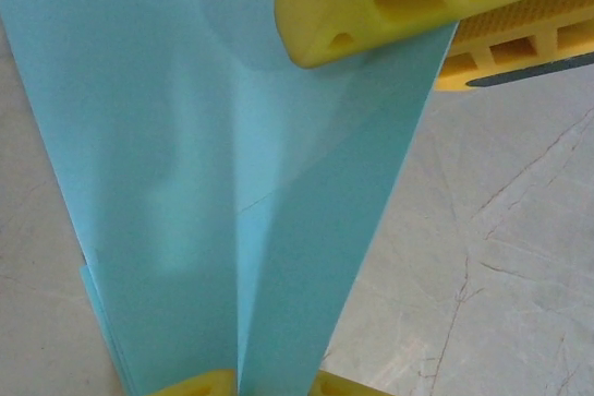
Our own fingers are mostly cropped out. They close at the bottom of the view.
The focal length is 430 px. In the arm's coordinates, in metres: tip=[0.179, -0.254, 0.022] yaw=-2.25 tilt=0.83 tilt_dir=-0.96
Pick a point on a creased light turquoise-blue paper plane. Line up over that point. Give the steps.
Creased light turquoise-blue paper plane: at (228, 174)
Going straight down, the gripper lands at: (265, 392)
Error right in the image ≈ -0.009 m
Error up in the image ≈ 0.051 m
Image right, in the arm's axes = (cos(yaw), sin(yaw)) = (cos(-2.25), sin(-2.25)) = (-0.628, -0.778)
Image up, in the arm's axes = (-sin(yaw), cos(yaw)) = (0.778, -0.628)
Move = error right × image right + error up × image up = -0.009 × (-0.628, -0.778) + 0.051 × (0.778, -0.628) = (0.045, -0.025) m
Target = tip + move = (0.179, -0.254) + (0.045, -0.025) = (0.224, -0.279) m
Length of the move = √(0.045² + (-0.025)²) = 0.051 m
Lined up before moving (within 0.02 m)? 0.051 ≥ 0.02, so no
